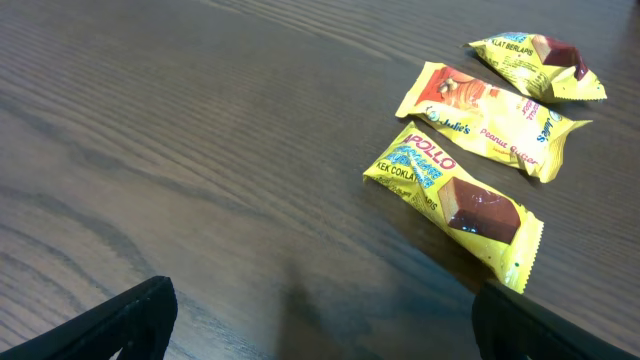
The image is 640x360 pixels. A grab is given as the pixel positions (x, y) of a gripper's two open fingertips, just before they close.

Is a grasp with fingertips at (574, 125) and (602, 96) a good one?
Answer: No

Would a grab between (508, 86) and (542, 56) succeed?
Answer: Yes

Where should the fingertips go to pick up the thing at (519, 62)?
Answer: [[507, 83], [617, 104]]

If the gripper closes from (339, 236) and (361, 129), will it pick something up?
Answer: No

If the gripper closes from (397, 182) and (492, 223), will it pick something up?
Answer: No

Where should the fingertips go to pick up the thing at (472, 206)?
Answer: [[438, 266], [503, 187]]

